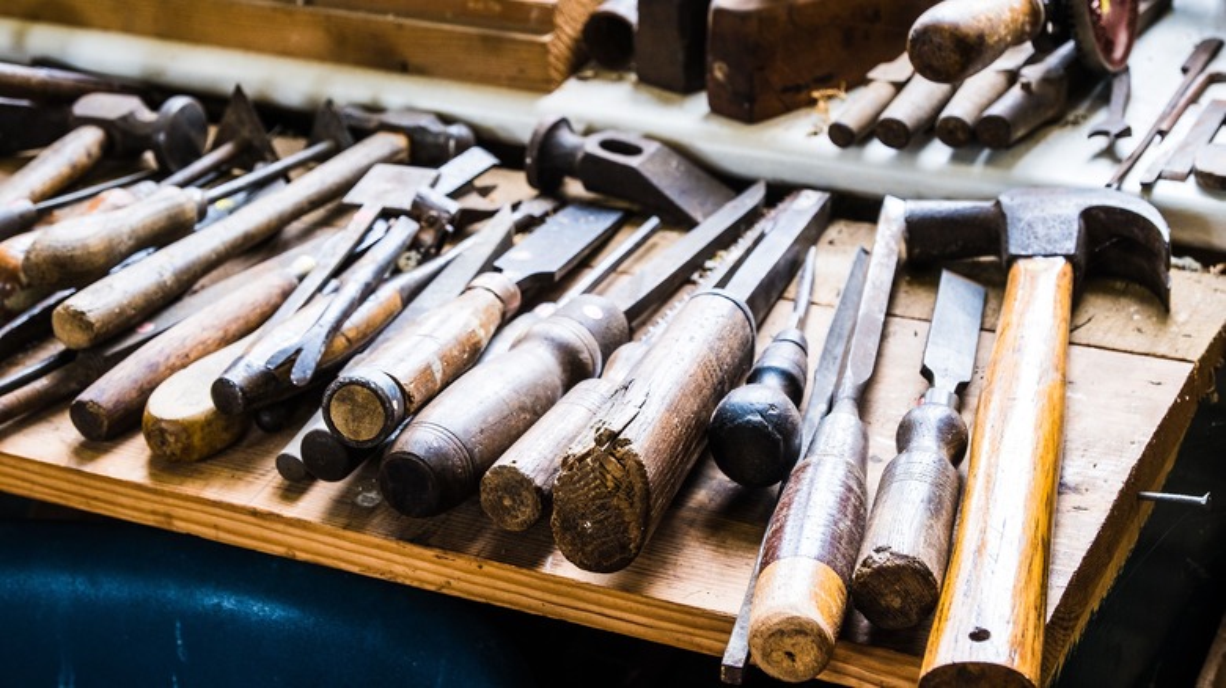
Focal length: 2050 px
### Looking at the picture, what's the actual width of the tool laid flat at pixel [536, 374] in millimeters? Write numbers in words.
Thirty-four millimetres

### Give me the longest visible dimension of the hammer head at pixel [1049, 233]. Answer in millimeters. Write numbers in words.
One hundred forty-six millimetres

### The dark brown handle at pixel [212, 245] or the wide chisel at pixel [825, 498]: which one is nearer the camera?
The wide chisel

